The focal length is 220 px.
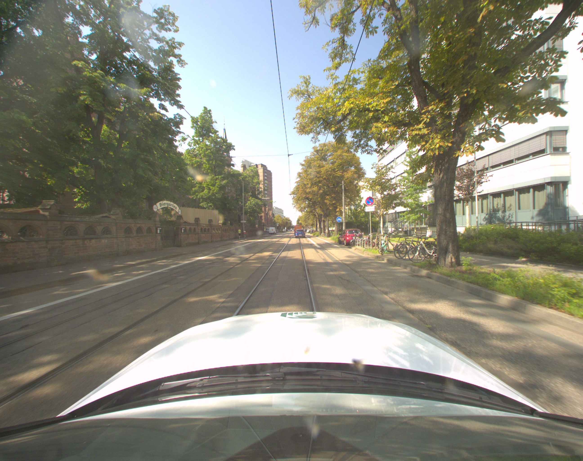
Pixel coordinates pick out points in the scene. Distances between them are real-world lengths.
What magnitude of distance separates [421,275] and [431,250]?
7.63 feet

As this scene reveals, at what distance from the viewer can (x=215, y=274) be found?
758 cm

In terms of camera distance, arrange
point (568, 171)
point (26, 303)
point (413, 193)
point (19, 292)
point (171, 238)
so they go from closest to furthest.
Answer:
1. point (26, 303)
2. point (19, 292)
3. point (568, 171)
4. point (171, 238)
5. point (413, 193)

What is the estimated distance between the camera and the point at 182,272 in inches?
323

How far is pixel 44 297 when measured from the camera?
547 cm

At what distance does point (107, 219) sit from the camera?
12.5 meters

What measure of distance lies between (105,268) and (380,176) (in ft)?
48.5

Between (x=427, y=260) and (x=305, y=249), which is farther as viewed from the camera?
(x=305, y=249)

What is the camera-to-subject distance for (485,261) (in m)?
8.65

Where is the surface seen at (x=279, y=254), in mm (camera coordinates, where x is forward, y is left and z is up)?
(13159, 1004, -1518)

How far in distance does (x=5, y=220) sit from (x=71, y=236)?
2503 mm

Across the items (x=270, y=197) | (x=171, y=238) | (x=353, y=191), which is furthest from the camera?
(x=270, y=197)

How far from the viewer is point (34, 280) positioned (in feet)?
23.7

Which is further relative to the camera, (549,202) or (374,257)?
(549,202)

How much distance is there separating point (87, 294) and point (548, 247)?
15.6m

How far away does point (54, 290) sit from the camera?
637 centimetres

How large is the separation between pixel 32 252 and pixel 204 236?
53.8 ft

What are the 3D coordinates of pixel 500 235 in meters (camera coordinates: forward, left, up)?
(11.31, -10.63, -0.33)

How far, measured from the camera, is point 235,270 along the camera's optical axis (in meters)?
8.19

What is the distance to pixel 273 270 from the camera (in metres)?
7.99

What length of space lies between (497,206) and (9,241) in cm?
2824

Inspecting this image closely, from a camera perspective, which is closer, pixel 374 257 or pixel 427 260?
pixel 427 260

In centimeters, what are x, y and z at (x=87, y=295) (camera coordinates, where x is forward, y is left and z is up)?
(557, 532, -167)
